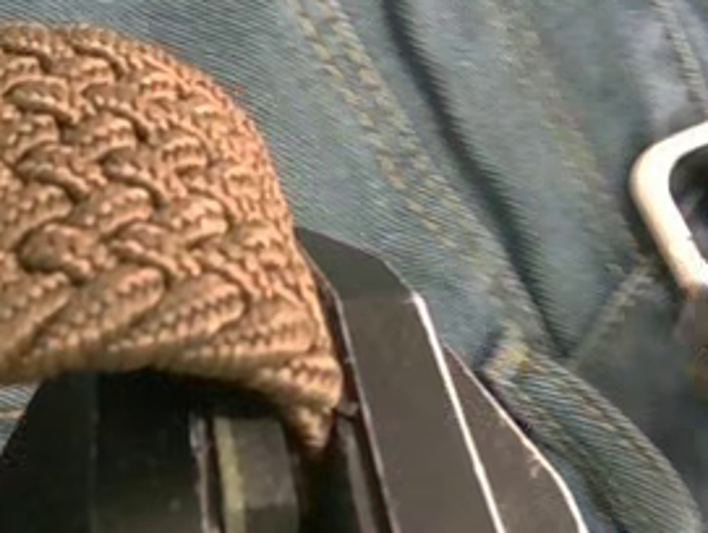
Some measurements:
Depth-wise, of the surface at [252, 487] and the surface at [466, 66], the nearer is the surface at [252, 487].
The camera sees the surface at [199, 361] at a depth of 6.2 cm.
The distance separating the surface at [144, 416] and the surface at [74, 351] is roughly 0.9 cm.
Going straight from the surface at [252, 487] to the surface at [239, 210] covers 1.8 cm.
